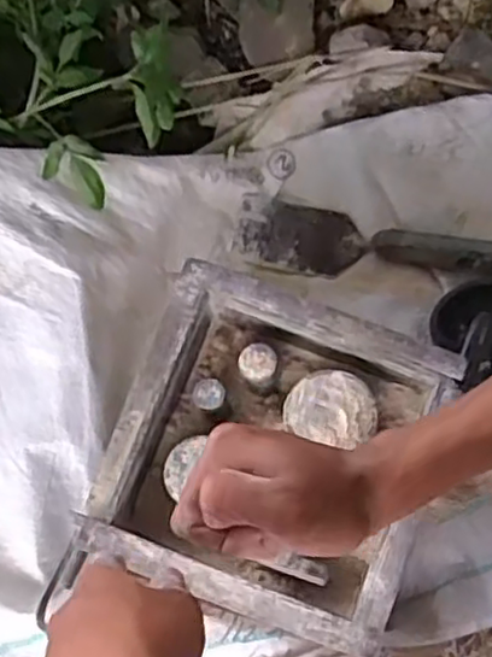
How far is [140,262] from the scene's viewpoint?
2.584 feet

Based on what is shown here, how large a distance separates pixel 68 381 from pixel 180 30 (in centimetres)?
39.8

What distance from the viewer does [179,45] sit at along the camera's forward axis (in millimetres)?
884

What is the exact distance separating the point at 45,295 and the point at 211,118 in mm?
271

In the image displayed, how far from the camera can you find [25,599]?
682 millimetres

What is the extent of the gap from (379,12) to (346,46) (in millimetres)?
70

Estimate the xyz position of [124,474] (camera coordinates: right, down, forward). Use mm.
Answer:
(-94, 114, 627)

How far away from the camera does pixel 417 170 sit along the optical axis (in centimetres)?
83.5

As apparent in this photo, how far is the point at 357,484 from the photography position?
35.6 cm

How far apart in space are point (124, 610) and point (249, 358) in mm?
369

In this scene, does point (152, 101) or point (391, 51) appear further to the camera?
point (391, 51)

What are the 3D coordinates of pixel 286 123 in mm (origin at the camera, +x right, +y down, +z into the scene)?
(44, -206, 866)

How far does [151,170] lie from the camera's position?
2.563ft

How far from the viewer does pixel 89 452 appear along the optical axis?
2.360ft

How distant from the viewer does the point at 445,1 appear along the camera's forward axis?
88.4 cm

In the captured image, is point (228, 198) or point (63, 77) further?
point (228, 198)

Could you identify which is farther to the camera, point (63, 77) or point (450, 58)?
point (450, 58)

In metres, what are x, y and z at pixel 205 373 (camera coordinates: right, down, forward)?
(-0.034, 0.040, 0.714)

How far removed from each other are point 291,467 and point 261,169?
554mm

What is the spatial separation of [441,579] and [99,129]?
1.788ft

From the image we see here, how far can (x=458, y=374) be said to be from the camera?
0.635 metres
